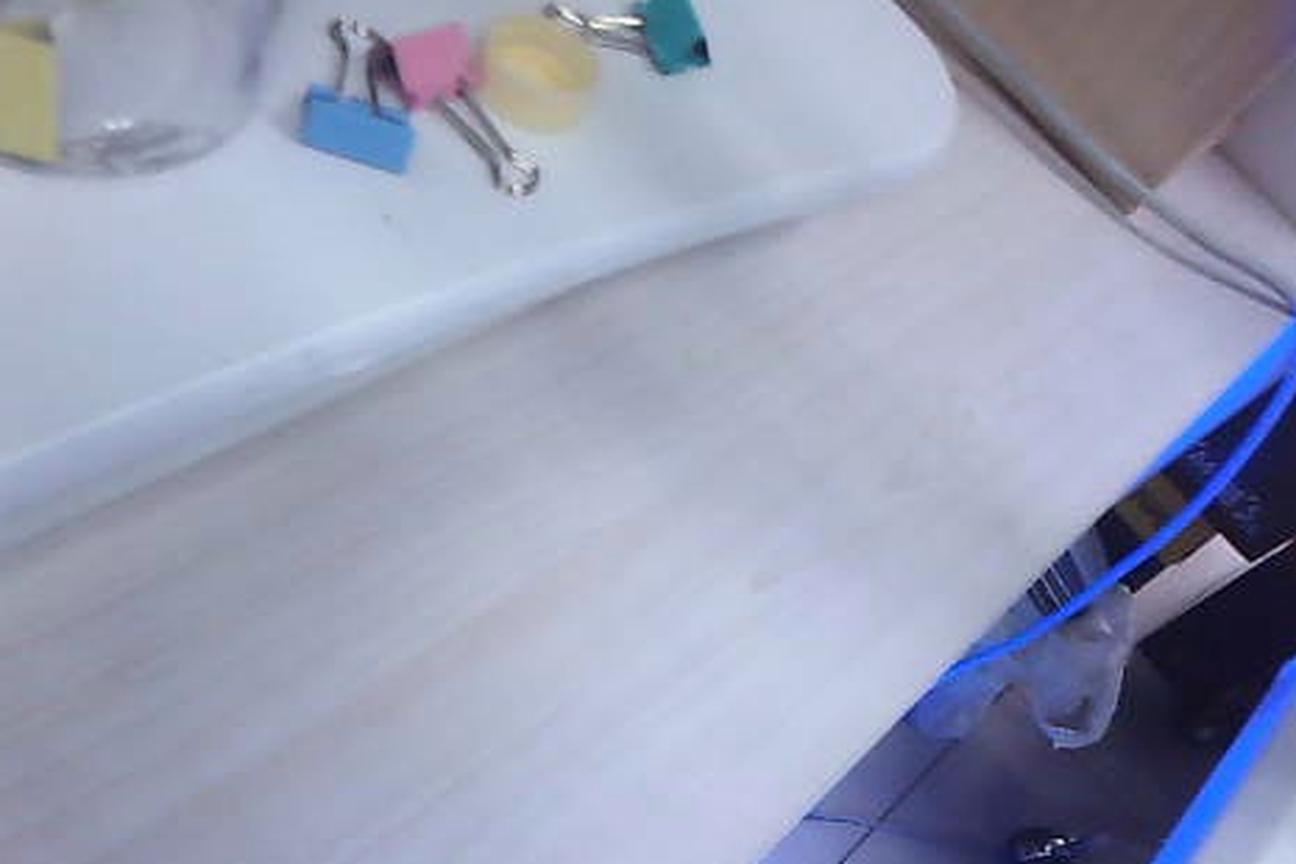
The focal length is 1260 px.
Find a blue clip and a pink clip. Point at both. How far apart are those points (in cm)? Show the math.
Blue clip: at (344, 126), depth ~ 30.2 cm
Pink clip: at (436, 65), depth ~ 32.5 cm
Difference in the image plane ~ 3.1 cm
Depth difference = 32.5 - 30.2 = 2.3 cm
Total distance = sqrt(difference in the image plane**2 + depth difference**2) = sqrt(3.1**2 + 2.3**2) = 3.9 cm
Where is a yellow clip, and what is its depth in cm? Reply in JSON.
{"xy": [15, 79], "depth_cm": 25.9}
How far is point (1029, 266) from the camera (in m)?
0.53
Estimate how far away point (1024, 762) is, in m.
1.40
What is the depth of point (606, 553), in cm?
35.8
